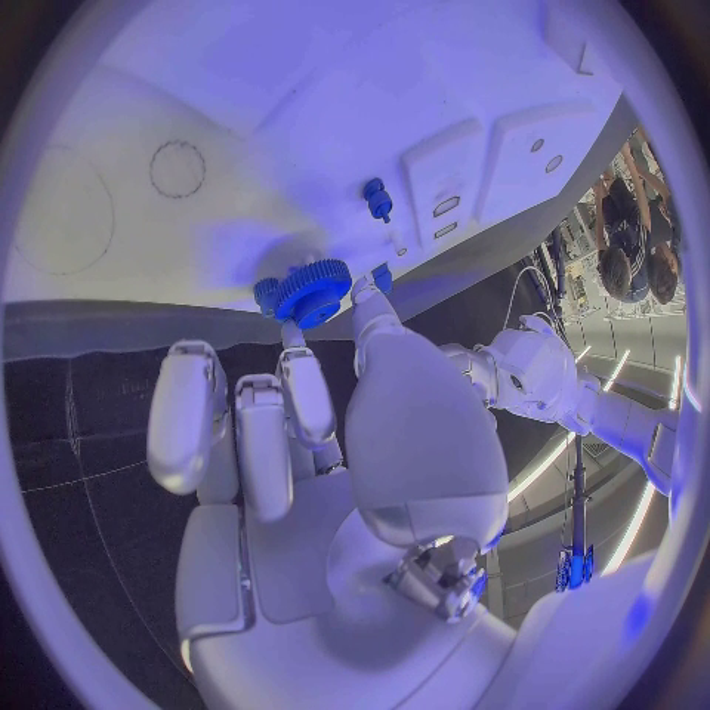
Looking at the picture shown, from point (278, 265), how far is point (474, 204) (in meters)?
0.175

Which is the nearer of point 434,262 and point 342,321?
point 434,262

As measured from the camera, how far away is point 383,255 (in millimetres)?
191

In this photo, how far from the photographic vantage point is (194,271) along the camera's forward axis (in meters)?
0.101

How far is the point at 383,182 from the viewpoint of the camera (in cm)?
10.5

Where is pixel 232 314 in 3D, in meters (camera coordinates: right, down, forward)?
(-0.118, -0.033, 0.182)

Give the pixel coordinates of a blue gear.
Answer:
(312, 290)

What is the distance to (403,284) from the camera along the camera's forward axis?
30.1cm

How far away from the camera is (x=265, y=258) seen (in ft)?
0.417

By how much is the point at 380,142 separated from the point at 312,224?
5.8cm

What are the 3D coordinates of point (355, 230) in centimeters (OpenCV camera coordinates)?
(0.5, -7.6, 14.1)

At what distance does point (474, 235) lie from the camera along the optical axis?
0.212m

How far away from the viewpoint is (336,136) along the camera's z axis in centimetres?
7.0

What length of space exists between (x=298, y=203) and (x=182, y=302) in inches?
4.19

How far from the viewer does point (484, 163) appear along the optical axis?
0.320 ft

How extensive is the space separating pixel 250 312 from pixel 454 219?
0.216 metres

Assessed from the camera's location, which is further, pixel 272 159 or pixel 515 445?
pixel 515 445

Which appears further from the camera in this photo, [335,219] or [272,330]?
[272,330]
